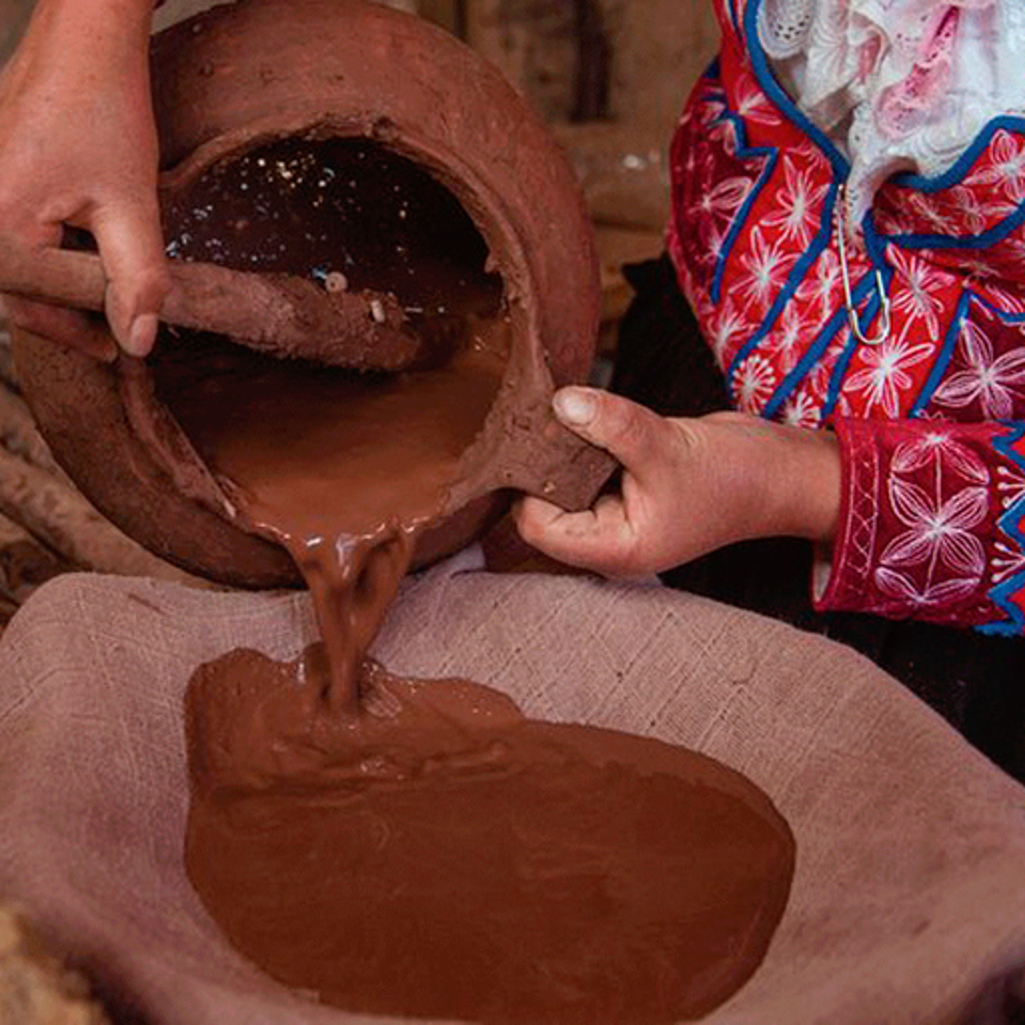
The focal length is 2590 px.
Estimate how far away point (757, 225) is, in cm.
129.8
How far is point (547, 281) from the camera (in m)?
1.158
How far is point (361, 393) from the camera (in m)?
1.234
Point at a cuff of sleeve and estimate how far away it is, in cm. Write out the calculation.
Position in the image: (925, 523)
Opposite edges: (901, 617), (949, 425)
Size in the image = √((949 - 901)² + (617 - 425)²) = 198 px
True size ≈ 9.0 cm
Distance from the camera = focal length × true size / size in the image = 2590 × 9.0 / 198 = 117.7 cm
